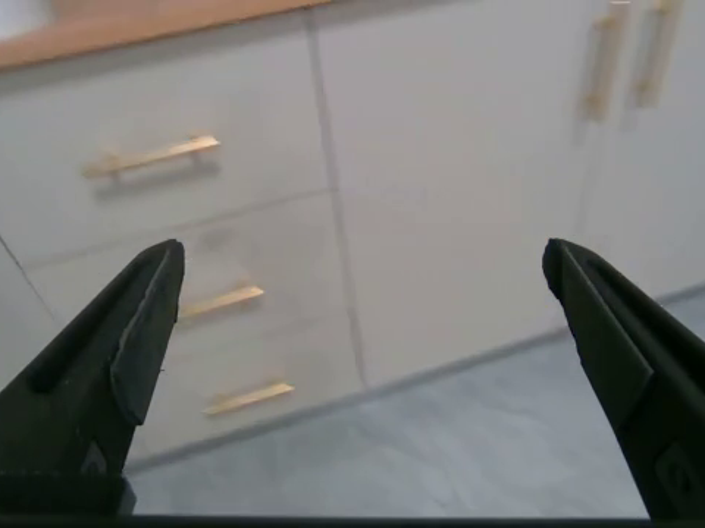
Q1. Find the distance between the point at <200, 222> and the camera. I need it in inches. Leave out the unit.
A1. 23.6

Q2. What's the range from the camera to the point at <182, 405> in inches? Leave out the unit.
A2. 31.7

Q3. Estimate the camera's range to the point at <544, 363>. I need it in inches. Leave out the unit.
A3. 40.6

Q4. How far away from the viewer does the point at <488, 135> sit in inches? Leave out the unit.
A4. 26.5

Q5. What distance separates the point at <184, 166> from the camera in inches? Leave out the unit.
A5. 21.6

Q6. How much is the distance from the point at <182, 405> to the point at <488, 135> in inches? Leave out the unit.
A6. 25.7

